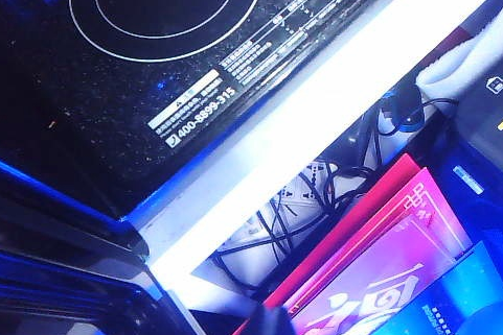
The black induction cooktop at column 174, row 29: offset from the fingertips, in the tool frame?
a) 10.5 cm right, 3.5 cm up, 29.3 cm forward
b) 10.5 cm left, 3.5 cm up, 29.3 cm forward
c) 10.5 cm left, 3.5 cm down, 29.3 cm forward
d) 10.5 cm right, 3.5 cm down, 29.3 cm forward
c
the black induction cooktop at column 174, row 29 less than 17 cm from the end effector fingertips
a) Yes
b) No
b
